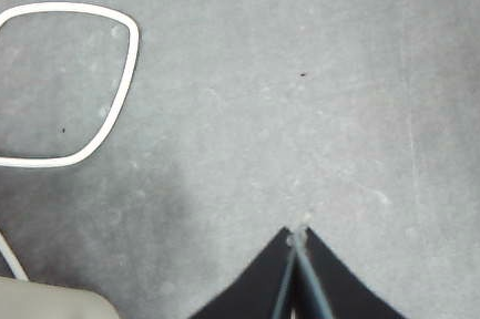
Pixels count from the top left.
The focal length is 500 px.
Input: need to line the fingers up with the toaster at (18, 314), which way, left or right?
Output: left
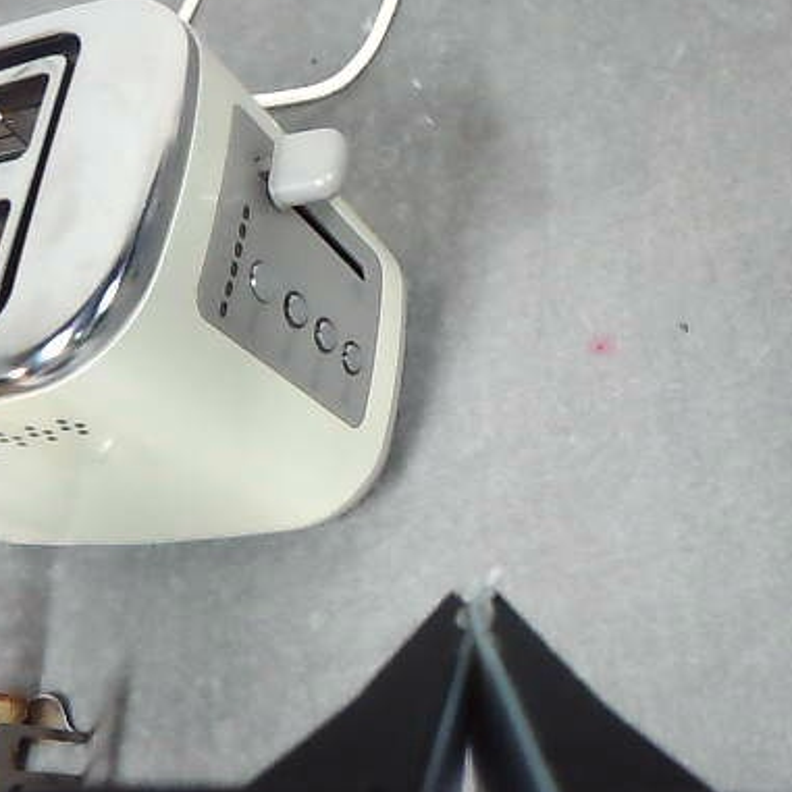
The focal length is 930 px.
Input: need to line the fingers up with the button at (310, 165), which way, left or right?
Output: left
